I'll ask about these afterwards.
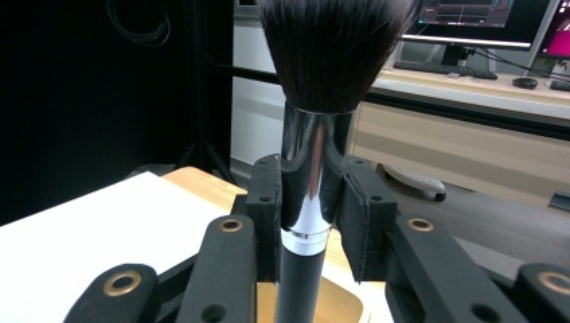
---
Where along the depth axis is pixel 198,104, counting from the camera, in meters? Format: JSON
{"value_m": 1.5}

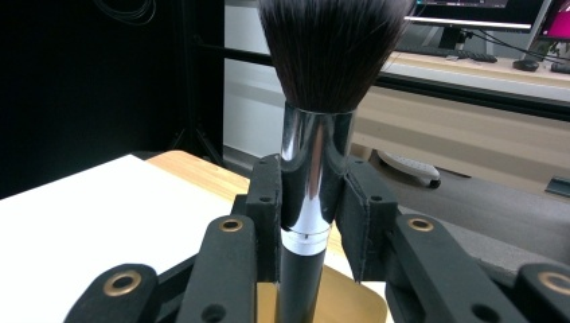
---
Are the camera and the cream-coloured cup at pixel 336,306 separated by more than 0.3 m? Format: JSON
{"value": false}

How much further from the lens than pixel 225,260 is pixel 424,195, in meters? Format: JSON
{"value_m": 1.6}

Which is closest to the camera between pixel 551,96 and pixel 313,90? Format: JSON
{"value": "pixel 313,90"}

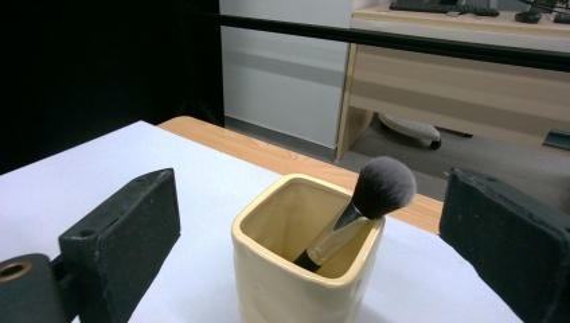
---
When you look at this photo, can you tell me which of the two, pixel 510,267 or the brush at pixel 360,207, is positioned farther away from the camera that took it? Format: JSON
{"value": "brush at pixel 360,207"}

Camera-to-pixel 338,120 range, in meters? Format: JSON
{"value_m": 1.5}

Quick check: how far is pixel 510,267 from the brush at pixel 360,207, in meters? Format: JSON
{"value_m": 0.1}

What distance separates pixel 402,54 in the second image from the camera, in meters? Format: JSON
{"value_m": 1.3}

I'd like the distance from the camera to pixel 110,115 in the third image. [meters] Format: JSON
{"value_m": 1.3}

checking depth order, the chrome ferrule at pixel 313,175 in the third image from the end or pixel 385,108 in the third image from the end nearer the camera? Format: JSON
{"value": "chrome ferrule at pixel 313,175 in the third image from the end"}

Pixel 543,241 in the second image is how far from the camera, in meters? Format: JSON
{"value_m": 1.4}

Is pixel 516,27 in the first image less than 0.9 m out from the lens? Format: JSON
{"value": false}

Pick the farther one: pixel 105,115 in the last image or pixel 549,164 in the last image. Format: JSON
{"value": "pixel 549,164 in the last image"}

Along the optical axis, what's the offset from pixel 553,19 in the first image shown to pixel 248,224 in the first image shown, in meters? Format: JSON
{"value_m": -1.1}

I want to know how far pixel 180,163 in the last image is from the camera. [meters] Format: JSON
{"value_m": 0.4}

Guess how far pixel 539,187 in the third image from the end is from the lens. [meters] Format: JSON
{"value_m": 1.1}

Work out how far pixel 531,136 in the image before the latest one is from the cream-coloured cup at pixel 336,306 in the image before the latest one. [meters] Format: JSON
{"value_m": 1.2}

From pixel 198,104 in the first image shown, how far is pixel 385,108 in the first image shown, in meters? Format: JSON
{"value_m": 0.9}

